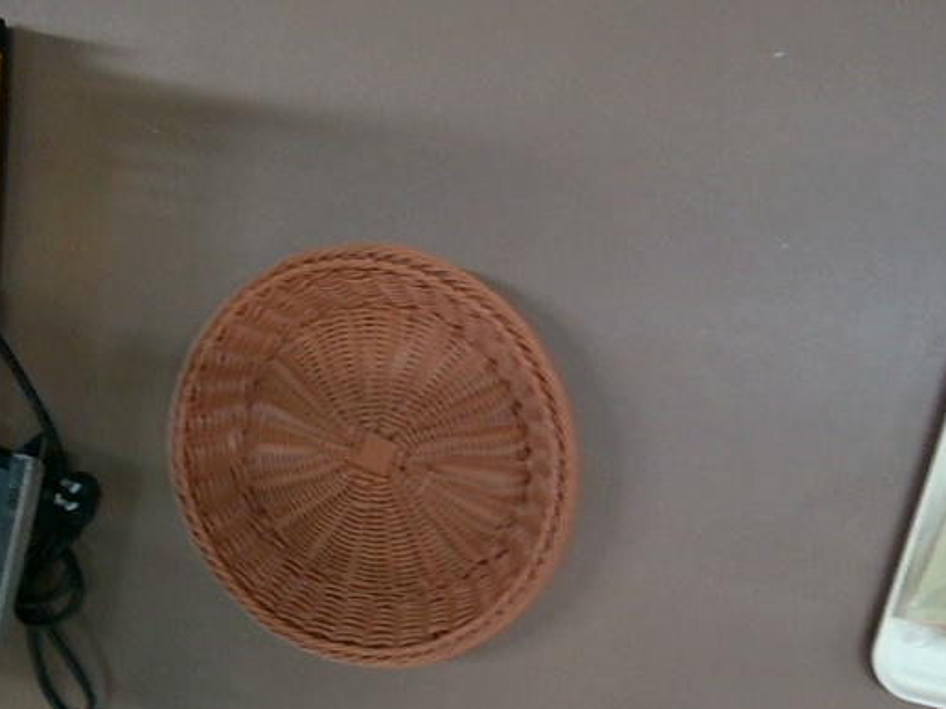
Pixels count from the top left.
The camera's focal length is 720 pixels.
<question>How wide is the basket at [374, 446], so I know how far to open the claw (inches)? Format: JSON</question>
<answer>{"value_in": 11.3}</answer>
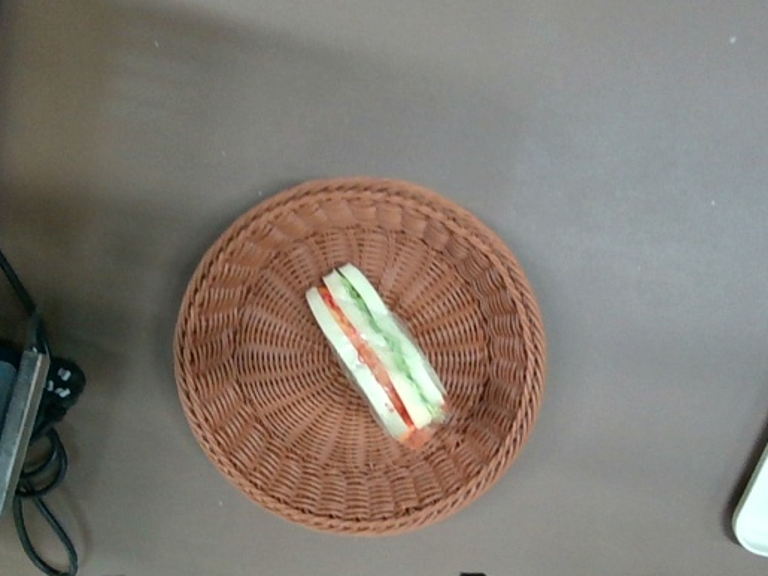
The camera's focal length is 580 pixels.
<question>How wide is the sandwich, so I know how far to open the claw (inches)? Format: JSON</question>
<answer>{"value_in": 2.0}</answer>
